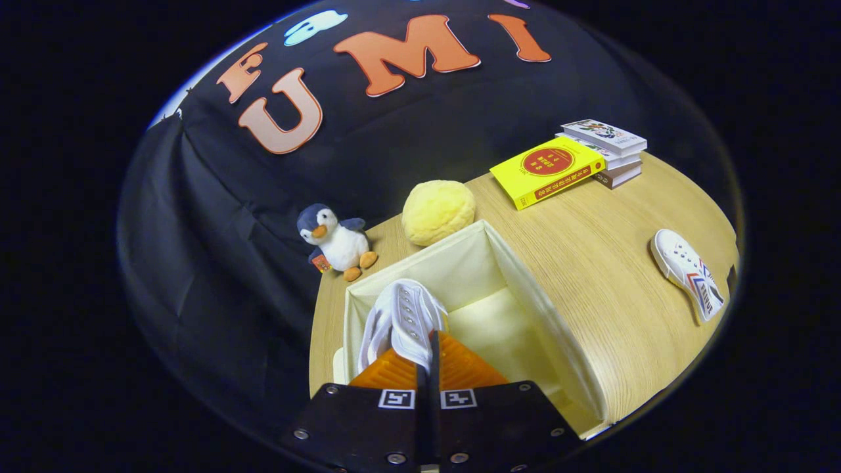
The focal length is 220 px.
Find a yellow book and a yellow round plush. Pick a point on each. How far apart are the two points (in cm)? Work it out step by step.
Yellow book: pixel (546, 171), depth ~ 40.3 cm
Yellow round plush: pixel (438, 211), depth ~ 39.6 cm
Gap across the image ~ 27.4 cm
Depth gap = 40.3 - 39.6 = 0.7 cm
Straight-line distance = sqrt(gap across the image**2 + depth gap**2) = sqrt(27.4**2 + 0.7**2) = 27.4 cm
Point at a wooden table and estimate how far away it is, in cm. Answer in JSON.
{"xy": [611, 263], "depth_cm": 25.1}
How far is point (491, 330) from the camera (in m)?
0.28
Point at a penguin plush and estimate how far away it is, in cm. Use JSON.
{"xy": [335, 241], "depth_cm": 48.8}
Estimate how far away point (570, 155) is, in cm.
38.2
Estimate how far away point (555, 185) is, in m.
0.39
